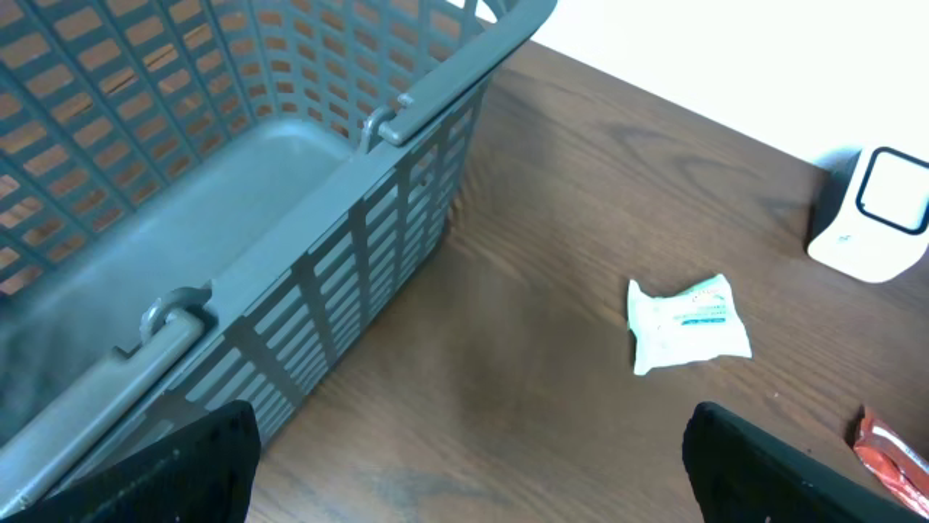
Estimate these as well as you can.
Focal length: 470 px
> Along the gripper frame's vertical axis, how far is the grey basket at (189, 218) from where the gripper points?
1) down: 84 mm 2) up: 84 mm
1) down: 84 mm
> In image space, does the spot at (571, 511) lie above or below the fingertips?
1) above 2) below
2) below
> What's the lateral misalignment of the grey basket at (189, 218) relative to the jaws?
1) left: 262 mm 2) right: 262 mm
1) left: 262 mm
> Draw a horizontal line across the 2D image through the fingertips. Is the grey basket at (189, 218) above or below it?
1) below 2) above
2) above
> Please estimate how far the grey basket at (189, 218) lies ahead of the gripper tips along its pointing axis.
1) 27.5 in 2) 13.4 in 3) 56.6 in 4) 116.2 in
2) 13.4 in
